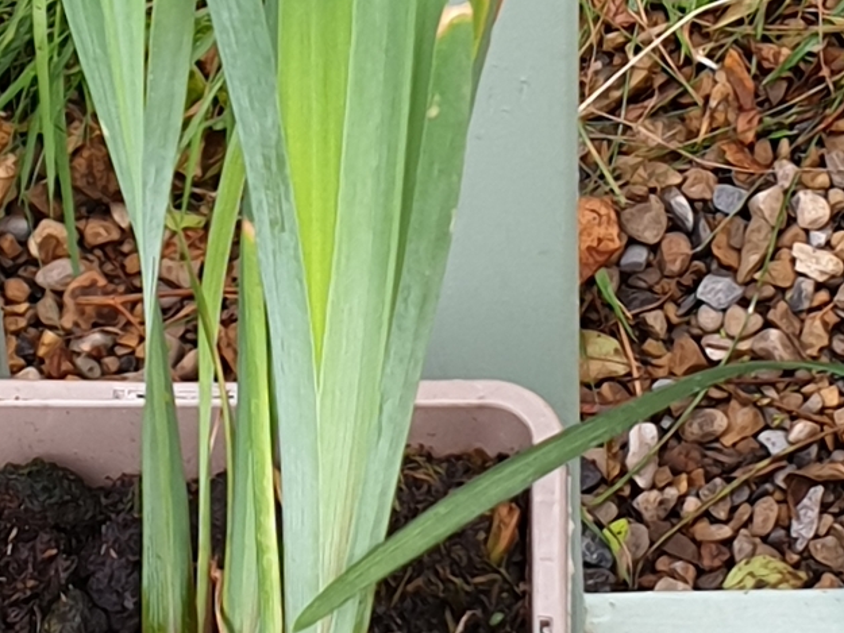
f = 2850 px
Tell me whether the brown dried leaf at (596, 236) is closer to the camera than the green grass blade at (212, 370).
No
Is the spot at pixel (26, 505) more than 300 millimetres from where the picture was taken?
Yes
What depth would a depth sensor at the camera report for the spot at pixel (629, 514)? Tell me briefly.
It's roughly 883 millimetres from the lens.
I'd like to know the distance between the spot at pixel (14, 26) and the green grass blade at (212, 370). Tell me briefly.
About 399 millimetres, straight-line.
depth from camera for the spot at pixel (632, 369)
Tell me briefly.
It's roughly 914 millimetres from the lens.
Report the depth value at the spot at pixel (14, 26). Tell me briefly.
I'd say 896 millimetres.
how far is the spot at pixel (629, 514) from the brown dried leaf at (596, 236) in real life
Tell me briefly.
roughly 104 millimetres
